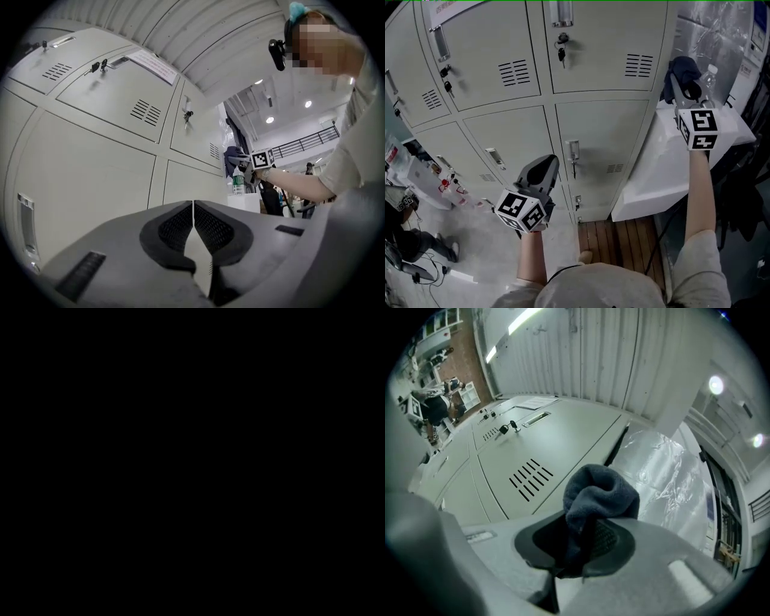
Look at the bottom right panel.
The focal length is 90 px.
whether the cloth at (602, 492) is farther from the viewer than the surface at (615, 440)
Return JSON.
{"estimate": false}
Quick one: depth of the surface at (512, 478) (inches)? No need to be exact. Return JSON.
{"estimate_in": 6}
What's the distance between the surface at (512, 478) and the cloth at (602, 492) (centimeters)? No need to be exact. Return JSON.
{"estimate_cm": 16}
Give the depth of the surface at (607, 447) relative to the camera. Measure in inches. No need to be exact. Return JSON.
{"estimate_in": 8}
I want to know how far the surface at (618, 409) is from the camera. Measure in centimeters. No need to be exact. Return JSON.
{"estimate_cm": 116}
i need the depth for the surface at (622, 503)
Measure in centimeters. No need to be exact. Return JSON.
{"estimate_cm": 7}
